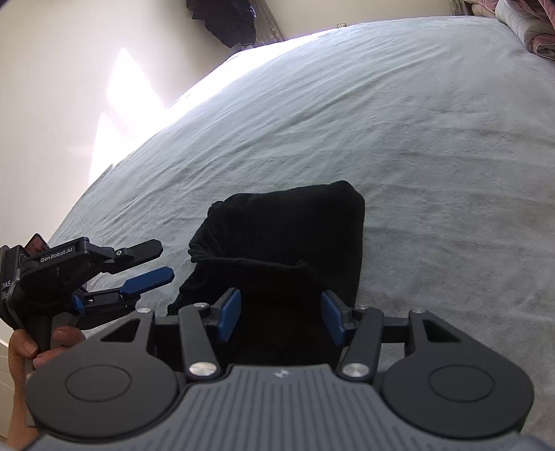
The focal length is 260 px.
Work out how far pixel [119, 36] is from the camera's viewpoint. A rough figure will do. Say it as you would aloud. One hundred twenty-four centimetres.
What's the range from the camera to the grey bed sheet at pixel [417, 121]? A rough figure will do. Say it as you would aloud. Twenty-nine centimetres.
What's the z-distance of pixel [138, 296] from the camera? A rough figure will do. Say it as you would aloud. Twenty-three centimetres.
How far into the scene is the black garment at pixel [287, 229], counting from the camera? A rough figure will do. Say it as you would aloud. Twenty-two centimetres.
So is pixel [166, 153] further from the camera than 40 centimetres, would you say? Yes.
Would pixel [370, 286] be more than 9 centimetres from the camera in this shot? Yes.
